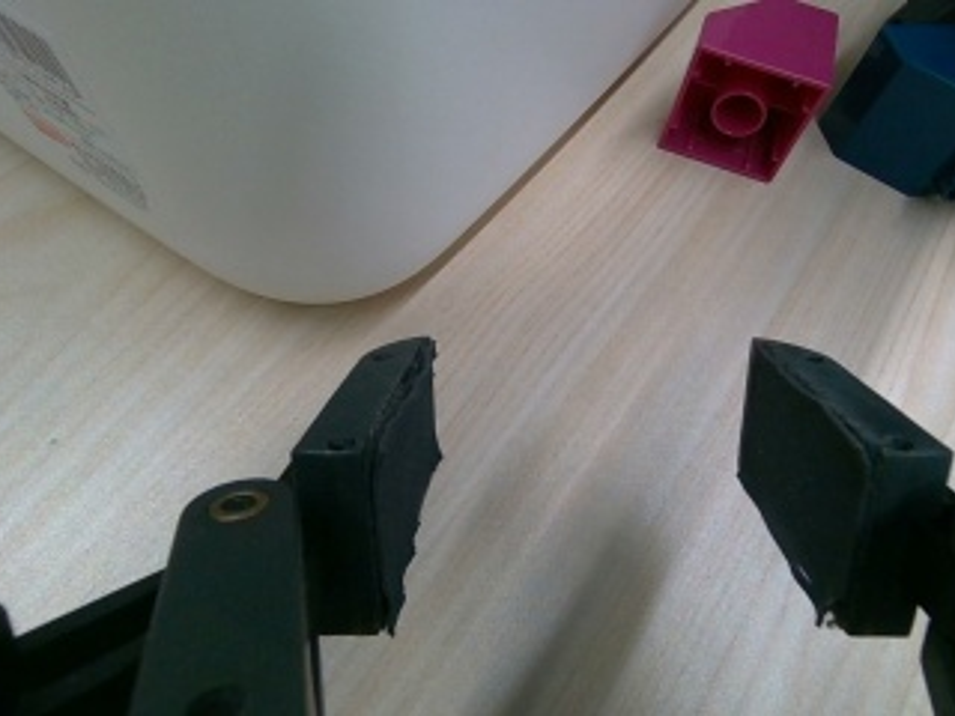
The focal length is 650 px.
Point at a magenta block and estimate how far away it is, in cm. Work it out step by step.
Pixel: (762, 61)
Edge pixels: (693, 60), (816, 106)
Apparent size = √((816 − 693)² + (106 − 60)²) = 131 px
Actual size ≈ 3.0 cm
Depth = focal length × actual size ÷ apparent size = 650 × 3.0 ÷ 131 = 14.9 cm
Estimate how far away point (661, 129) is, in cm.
17.7
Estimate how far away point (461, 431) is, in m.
0.130
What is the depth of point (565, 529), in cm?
12.3
